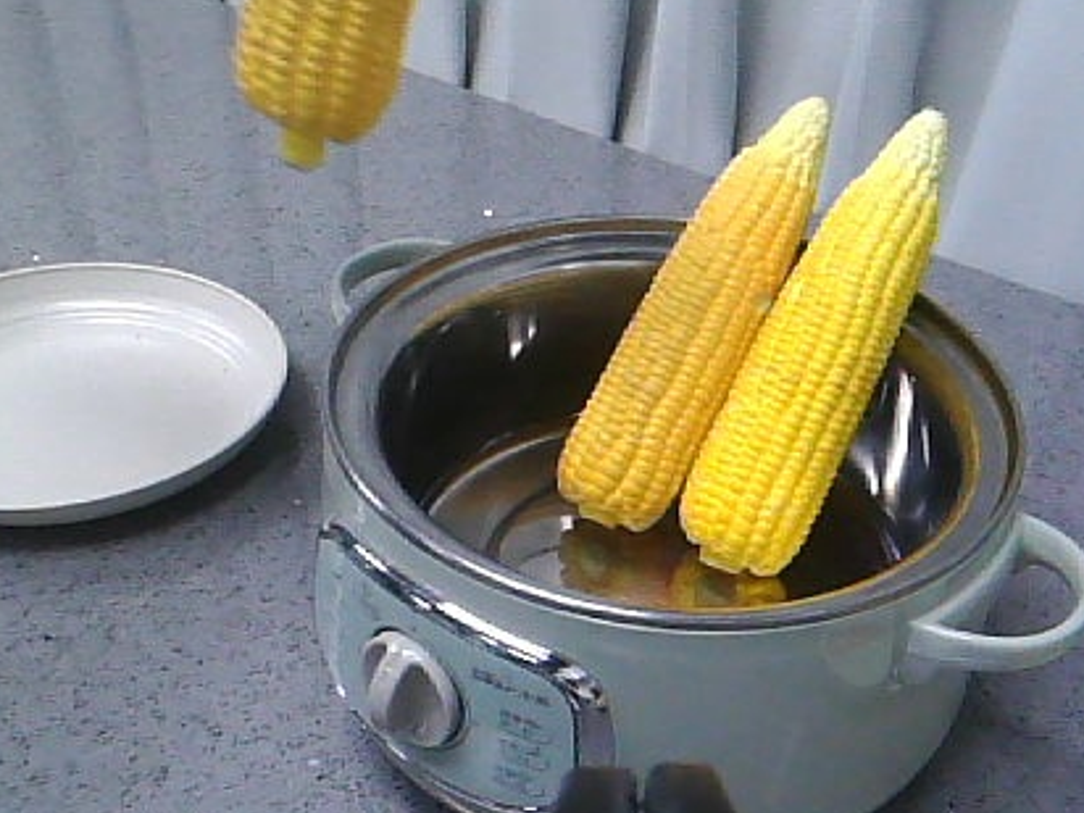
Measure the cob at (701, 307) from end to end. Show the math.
Real span ≈ 18.1 cm
Endpoints: (596, 519), (805, 100)
Span in the image = √((805 - 596)² + (519 - 100)²) = 468 px
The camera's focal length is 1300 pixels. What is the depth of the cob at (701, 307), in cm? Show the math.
Depth = focal length · real span / span in the image = 1300 · 18.1 / 468 = 50.3 cm
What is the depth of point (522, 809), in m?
0.405
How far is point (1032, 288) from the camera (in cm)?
79.2
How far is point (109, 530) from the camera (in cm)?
56.5
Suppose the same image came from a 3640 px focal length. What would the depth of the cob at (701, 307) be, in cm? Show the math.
Depth = focal length · real span / span in the image = 3640 · 18.1 / 468 = 140.8 cm
